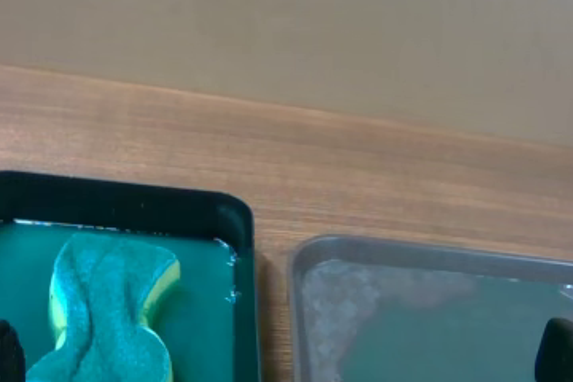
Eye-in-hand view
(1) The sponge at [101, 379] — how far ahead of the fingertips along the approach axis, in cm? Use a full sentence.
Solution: Looking down the gripper's axis, the fingertips are behind the sponge at [101, 379] by 9.8 cm.
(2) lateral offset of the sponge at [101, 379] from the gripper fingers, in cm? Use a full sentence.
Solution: Laterally, the sponge at [101, 379] lies away from the gripper tips by 8.2 cm to the left.
